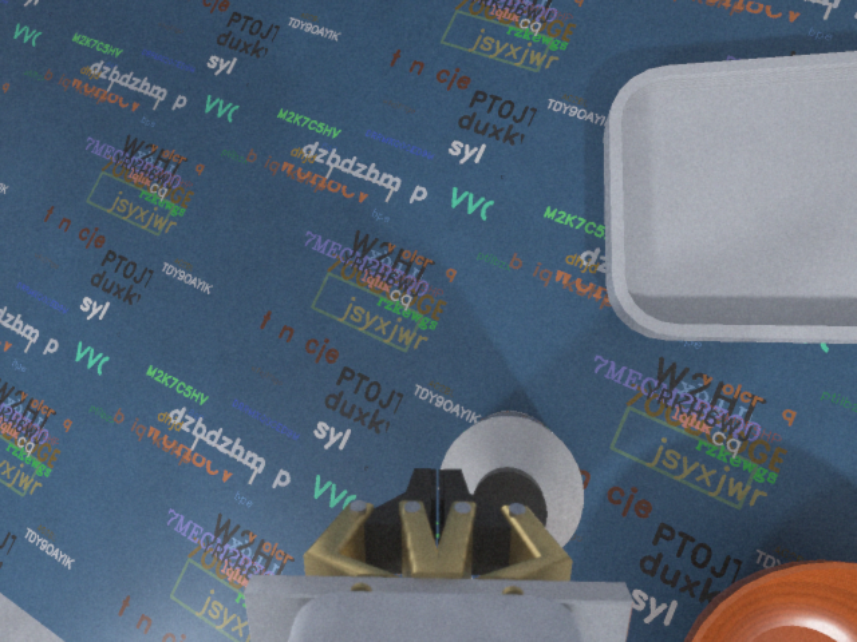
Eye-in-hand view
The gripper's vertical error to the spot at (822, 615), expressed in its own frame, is 14.8 cm down.
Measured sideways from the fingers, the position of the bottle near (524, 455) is 3.8 cm to the right.
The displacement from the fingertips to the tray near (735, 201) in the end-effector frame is 20.1 cm to the right, 7.8 cm up and 20.7 cm forward.
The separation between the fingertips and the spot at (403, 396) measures 19.0 cm.
